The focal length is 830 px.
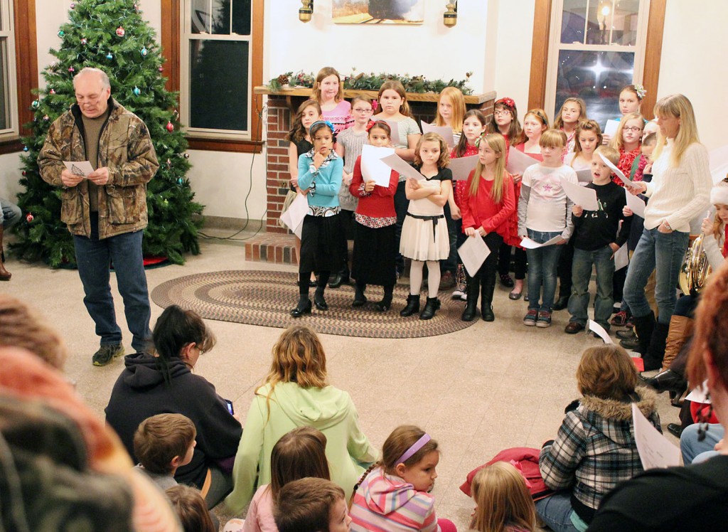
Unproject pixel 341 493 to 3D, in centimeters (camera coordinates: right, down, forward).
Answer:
(-6, 62, 224)

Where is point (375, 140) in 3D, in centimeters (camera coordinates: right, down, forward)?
(8, -88, 582)

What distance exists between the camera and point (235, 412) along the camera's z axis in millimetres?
4184

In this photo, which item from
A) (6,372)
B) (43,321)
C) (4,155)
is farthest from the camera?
(4,155)

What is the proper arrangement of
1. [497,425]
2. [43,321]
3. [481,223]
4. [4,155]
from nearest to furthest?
1. [43,321]
2. [497,425]
3. [481,223]
4. [4,155]

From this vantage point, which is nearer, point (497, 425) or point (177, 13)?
point (497, 425)

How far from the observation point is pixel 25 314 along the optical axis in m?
1.06

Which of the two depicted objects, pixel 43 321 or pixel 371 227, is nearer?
pixel 43 321

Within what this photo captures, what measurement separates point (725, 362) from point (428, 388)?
348 cm

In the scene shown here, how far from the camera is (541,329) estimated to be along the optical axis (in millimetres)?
5781

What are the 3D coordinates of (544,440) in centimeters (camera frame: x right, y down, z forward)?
(86, 83, 393)

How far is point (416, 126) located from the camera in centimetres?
652

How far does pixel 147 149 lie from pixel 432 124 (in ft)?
8.58

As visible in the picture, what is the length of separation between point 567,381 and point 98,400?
8.49 feet

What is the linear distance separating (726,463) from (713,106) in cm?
690

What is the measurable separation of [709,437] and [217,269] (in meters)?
5.13

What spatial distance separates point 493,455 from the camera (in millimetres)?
3758

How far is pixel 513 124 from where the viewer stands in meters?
6.56

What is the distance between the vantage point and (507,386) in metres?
4.66

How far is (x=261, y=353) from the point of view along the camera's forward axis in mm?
5074

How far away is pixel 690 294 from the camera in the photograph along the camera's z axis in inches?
179

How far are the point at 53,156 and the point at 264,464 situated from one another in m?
2.38

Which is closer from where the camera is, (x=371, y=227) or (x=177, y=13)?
(x=371, y=227)
